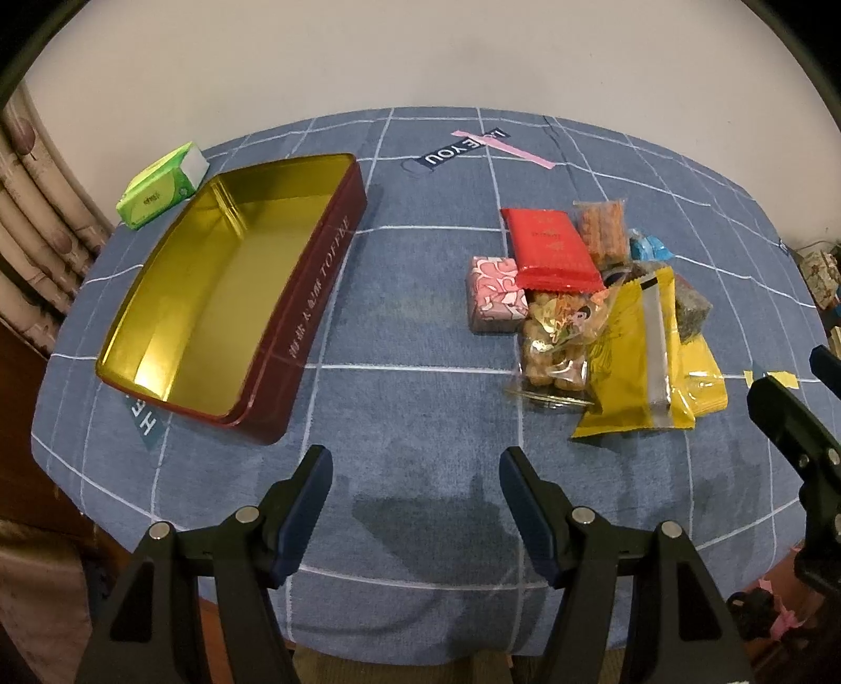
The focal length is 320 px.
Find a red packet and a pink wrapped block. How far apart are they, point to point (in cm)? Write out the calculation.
Red packet: pixel (552, 247), depth: about 20.3 cm
Pink wrapped block: pixel (494, 294), depth: about 18.7 cm
Gap across the image: about 6.4 cm
Depth gap = 20.3 - 18.7 = 1.6 cm
Distance = sqrt(gap across the image^2 + depth gap^2) = sqrt(6.4^2 + 1.6^2) = 6.6 cm
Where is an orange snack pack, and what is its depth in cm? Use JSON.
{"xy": [602, 231], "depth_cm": 20.8}
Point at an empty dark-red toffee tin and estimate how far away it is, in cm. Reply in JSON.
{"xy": [315, 294], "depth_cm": 20.1}
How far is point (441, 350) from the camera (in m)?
0.201
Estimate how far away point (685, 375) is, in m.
0.140
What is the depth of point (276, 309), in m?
0.163
